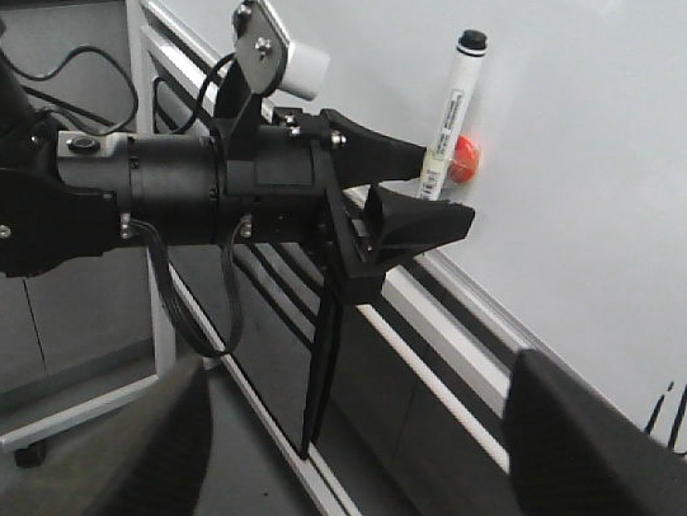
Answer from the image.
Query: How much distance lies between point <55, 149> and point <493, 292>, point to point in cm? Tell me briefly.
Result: 24.9 centimeters or so.
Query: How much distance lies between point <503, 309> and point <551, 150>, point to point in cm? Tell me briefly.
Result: 10.6 centimeters or so.
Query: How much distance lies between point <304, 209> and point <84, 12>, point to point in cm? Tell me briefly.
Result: 61.9 centimeters or so.
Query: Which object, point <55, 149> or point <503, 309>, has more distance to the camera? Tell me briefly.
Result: It's point <503, 309>.
